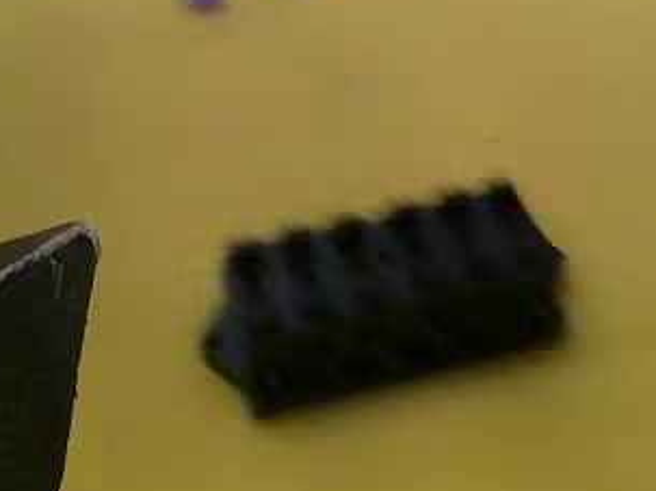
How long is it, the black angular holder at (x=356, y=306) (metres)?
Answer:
0.107 metres
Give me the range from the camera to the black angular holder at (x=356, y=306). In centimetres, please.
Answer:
23.5 centimetres
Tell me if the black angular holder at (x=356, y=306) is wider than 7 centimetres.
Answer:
no
